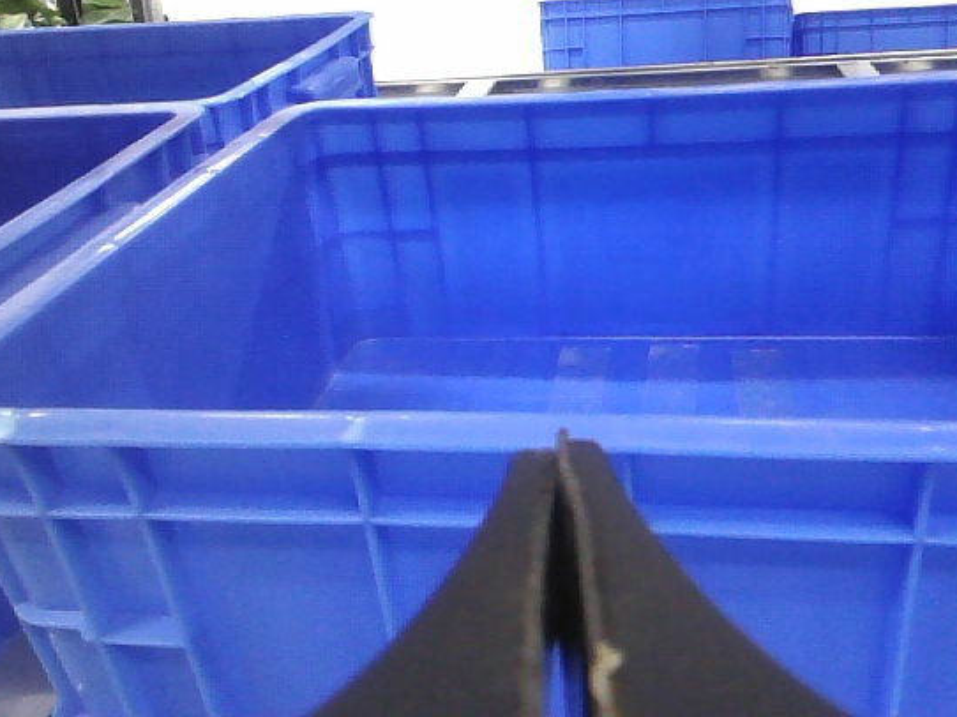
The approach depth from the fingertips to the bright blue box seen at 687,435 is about eight centimetres.
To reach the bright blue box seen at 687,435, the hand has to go right.
